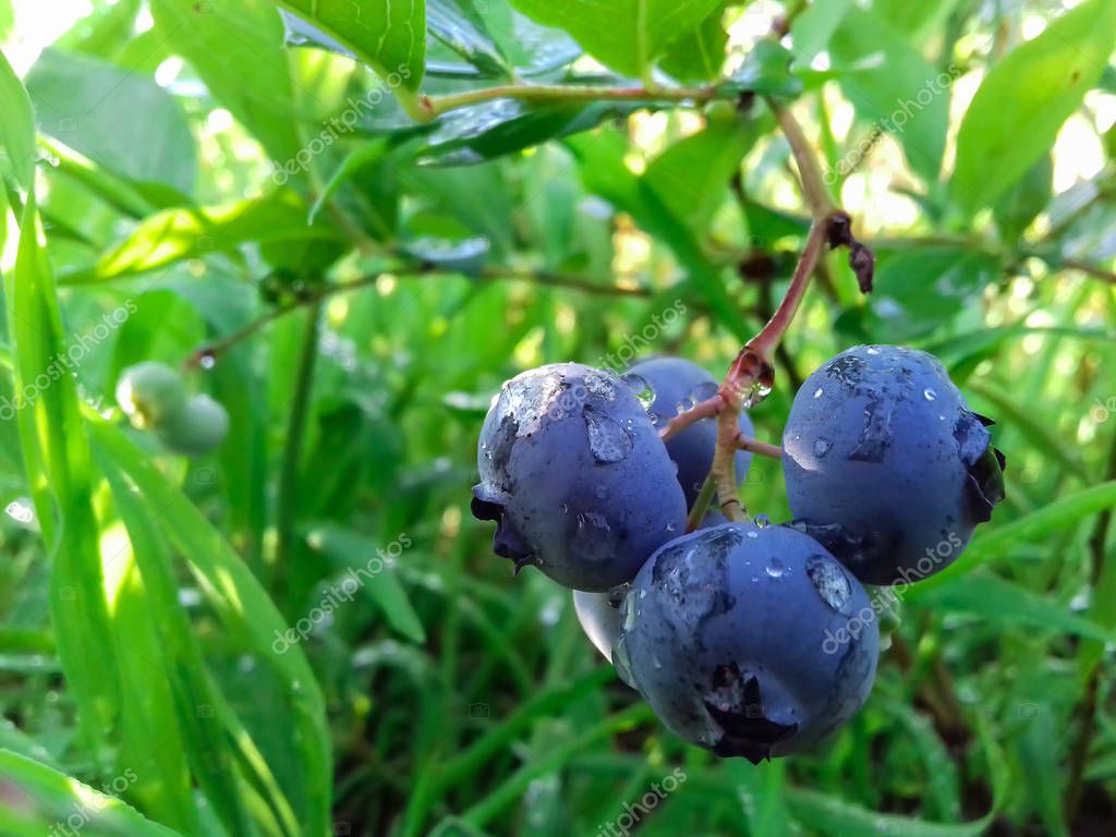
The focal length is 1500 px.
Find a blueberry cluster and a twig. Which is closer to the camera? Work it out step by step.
Blueberry cluster: pixel (736, 583), depth ≈ 9.4 cm
Twig: pixel (402, 273), depth ≈ 16.8 cm
Compare the depths: 9.4 < 16.8
Closer to the camera: blueberry cluster
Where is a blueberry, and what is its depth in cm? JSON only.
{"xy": [748, 640], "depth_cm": 9.3}
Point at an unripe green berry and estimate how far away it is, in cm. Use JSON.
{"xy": [150, 393], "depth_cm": 15.6}
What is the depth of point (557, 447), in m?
0.097
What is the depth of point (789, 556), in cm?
9.5
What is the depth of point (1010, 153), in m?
0.143
